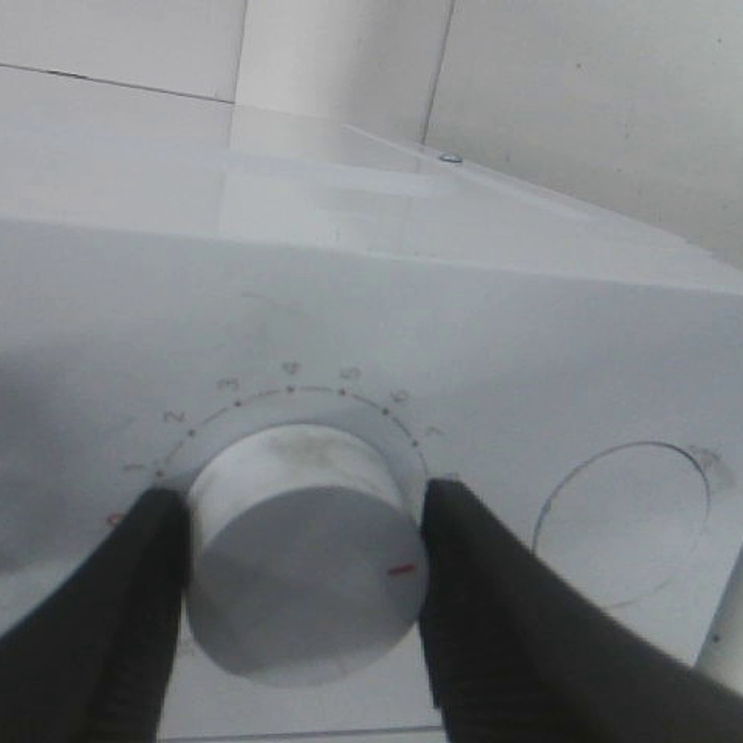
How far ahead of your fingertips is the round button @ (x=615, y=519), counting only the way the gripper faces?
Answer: The approach-axis offset between the TCP and the round button @ (x=615, y=519) is 13 millimeters.
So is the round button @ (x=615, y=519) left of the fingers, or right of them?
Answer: To center on the round button @ (x=615, y=519), the arm must translate right.
